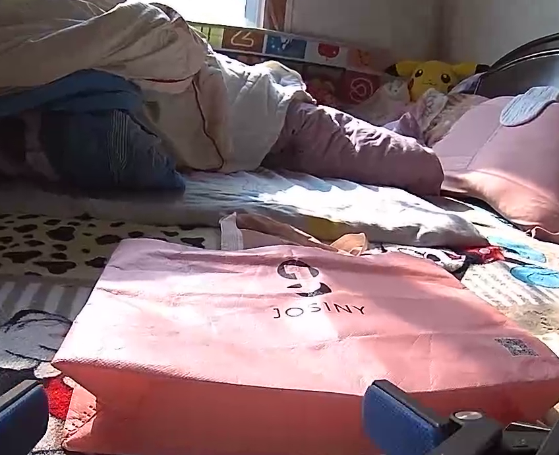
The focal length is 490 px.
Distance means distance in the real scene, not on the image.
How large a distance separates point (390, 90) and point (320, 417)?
185.9cm

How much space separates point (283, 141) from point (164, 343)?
87.6 cm

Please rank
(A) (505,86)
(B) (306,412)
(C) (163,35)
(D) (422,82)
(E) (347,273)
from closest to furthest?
(B) (306,412), (E) (347,273), (C) (163,35), (A) (505,86), (D) (422,82)

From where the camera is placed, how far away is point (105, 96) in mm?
697

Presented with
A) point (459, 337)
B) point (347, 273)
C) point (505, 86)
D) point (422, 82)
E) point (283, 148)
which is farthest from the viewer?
point (422, 82)

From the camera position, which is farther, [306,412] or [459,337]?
[459,337]

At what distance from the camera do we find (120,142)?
0.683m

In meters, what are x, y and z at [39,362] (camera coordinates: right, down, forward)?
(-0.160, 0.090, 0.295)

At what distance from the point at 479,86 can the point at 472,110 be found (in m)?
0.433

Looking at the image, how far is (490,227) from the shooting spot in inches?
34.15

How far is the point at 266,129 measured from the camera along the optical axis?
1068mm

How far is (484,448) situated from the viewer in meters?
0.084

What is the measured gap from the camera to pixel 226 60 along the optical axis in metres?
1.284

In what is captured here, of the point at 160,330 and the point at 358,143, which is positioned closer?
the point at 160,330

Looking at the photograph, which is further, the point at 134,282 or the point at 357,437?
the point at 134,282

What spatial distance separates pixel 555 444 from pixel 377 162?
1033 millimetres

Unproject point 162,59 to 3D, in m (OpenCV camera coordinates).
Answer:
(-0.183, -0.275, 0.756)

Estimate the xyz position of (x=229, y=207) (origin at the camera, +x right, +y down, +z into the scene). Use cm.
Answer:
(-6.6, -2.6, 65.4)

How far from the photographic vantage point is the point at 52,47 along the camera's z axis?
23.51 inches

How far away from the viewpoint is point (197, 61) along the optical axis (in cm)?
85.2

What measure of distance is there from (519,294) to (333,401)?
42.2 centimetres

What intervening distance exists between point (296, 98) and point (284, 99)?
0.110 feet

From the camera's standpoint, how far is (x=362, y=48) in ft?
6.457
